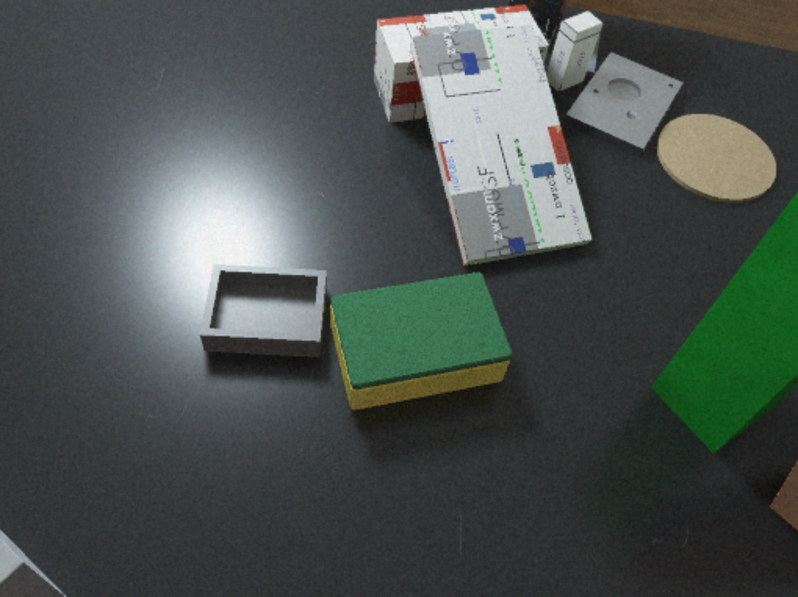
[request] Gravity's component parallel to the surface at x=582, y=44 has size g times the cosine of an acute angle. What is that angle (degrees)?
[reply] 0 degrees
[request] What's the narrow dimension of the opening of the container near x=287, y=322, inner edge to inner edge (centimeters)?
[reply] 4.2 centimeters
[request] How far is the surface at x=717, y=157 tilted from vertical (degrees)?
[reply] 90 degrees
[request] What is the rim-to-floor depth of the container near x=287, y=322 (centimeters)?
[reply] 1.4 centimeters
